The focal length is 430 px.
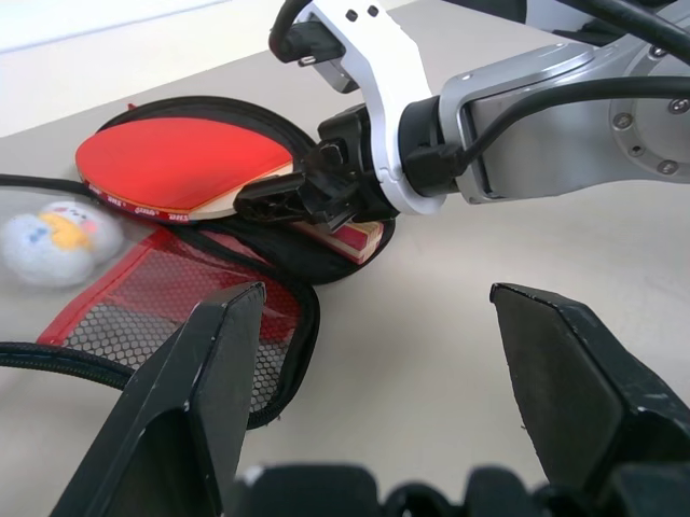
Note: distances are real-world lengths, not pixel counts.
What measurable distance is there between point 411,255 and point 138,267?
184mm

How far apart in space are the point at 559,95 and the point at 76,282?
0.274m

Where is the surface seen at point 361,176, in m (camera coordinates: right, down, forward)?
(0.008, -0.042, 0.209)

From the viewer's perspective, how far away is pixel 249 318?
0.089 metres

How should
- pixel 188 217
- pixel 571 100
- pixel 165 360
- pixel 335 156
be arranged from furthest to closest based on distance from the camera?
pixel 188 217, pixel 335 156, pixel 571 100, pixel 165 360

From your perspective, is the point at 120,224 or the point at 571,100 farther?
the point at 120,224

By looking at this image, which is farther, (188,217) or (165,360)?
(188,217)

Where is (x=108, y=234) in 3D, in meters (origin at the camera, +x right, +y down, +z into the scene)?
(-0.155, -0.018, 0.277)

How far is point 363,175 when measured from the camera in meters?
0.207

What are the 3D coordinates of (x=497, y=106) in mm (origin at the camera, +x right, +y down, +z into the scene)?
(61, -62, 168)

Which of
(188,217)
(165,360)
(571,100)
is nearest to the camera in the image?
(165,360)

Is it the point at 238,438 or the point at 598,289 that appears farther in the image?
the point at 598,289

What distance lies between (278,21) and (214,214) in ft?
0.511

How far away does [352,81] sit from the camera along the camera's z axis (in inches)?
7.84

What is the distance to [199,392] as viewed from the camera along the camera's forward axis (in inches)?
2.43

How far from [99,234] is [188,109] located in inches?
7.53

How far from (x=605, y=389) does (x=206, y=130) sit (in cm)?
37.9

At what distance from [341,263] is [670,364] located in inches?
8.39

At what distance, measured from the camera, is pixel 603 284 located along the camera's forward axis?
29.9cm

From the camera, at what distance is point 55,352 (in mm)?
178

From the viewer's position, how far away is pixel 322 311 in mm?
271

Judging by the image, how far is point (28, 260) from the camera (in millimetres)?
244

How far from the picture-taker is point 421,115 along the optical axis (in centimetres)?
18.9
